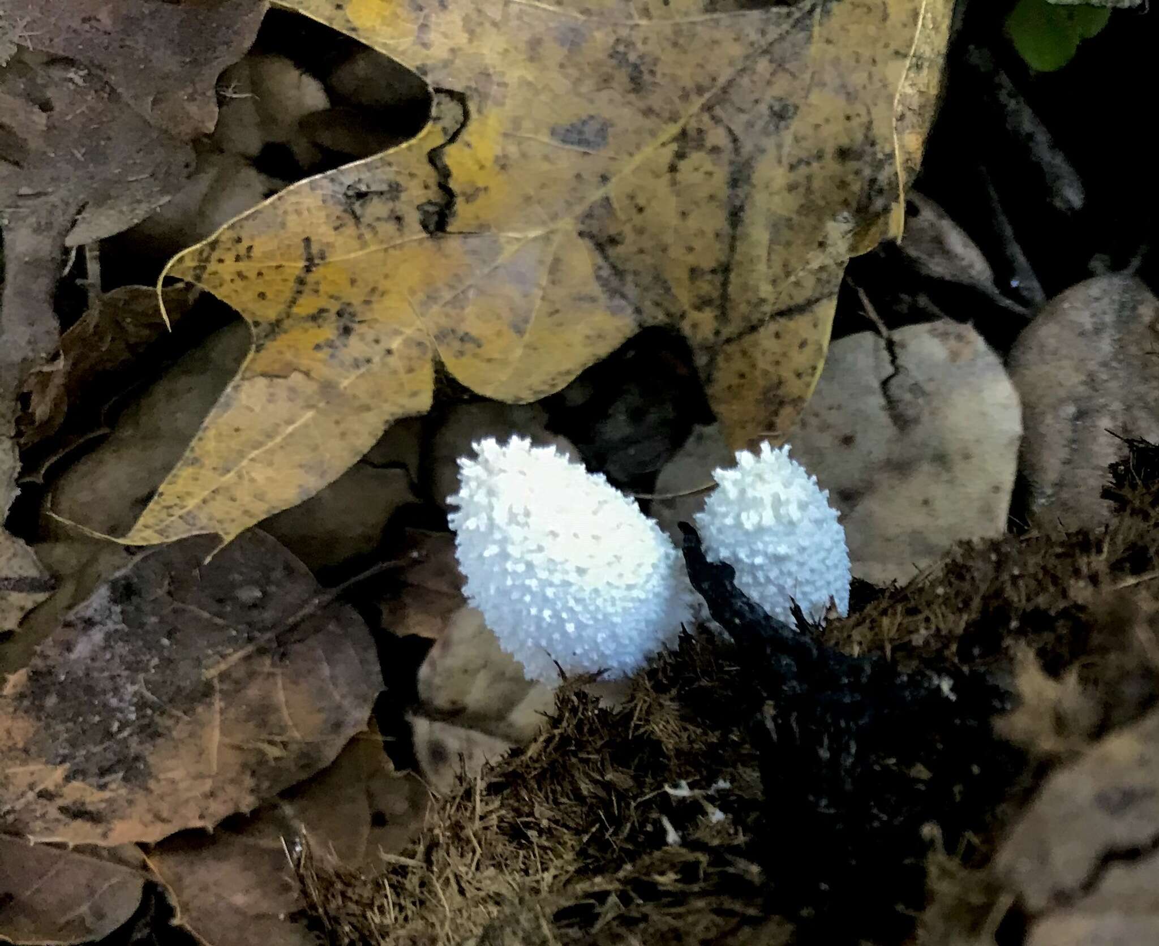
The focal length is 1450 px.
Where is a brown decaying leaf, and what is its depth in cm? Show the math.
Pixel: (912, 444)
Edge pixels: (901, 581), (926, 323)
Size in pixels = sqrt((926 - 901)^2 + (581 - 323)^2) = 259 px
Real size: about 2.8 cm
Depth = focal length * real size / size in pixels = 1450 * 2.8 / 259 = 15.7 cm
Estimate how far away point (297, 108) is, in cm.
15.7
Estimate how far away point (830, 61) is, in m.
0.140
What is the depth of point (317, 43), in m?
0.156
